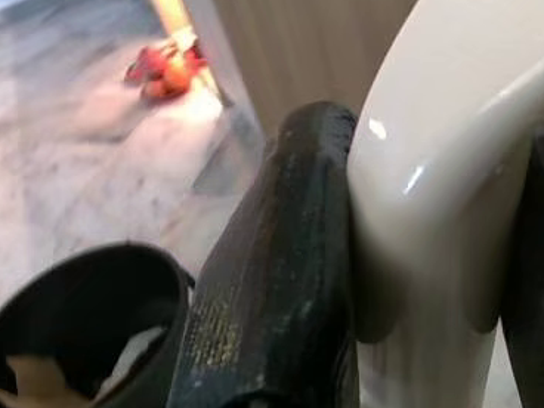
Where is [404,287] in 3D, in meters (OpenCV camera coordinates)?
(0.015, 0.009, 0.068)

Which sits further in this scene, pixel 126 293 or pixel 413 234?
pixel 126 293

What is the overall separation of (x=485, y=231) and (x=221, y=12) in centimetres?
110.7

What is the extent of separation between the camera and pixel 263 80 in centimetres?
121.9

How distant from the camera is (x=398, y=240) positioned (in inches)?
2.48

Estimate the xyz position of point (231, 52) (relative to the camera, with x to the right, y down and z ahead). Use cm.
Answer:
(-7.8, -29.7, 116.7)

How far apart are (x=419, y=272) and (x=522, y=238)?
0.013 meters

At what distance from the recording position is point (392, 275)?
0.067 metres

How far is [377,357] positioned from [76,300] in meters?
0.926

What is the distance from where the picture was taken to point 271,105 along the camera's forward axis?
1.256m

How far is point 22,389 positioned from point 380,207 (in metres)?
0.913

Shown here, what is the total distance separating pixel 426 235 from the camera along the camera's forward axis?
0.201 feet

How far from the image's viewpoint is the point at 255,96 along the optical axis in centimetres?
122.7

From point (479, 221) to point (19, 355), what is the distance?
939mm

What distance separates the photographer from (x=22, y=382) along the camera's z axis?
2.895ft

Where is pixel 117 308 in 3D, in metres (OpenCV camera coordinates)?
(-0.233, 0.157, 0.981)

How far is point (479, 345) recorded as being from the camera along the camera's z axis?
0.263 ft

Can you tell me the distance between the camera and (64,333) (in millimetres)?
956
